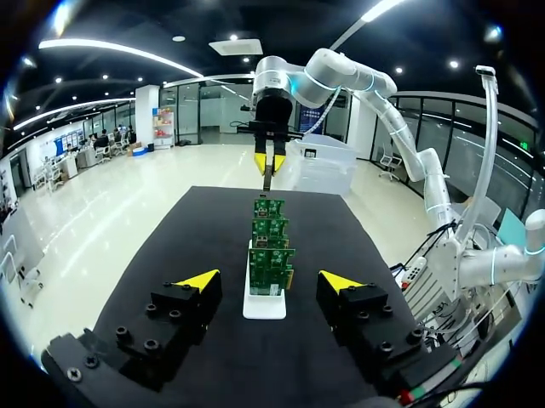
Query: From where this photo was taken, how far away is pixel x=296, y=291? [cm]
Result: ~34.5 cm
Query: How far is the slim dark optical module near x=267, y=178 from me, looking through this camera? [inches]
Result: ~13.5 in
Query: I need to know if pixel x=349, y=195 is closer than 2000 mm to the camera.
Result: no
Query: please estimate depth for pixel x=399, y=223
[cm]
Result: ~213.4 cm
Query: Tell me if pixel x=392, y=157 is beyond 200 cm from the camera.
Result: yes
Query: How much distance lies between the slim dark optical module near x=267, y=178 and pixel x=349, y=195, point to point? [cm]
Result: ~274.5 cm
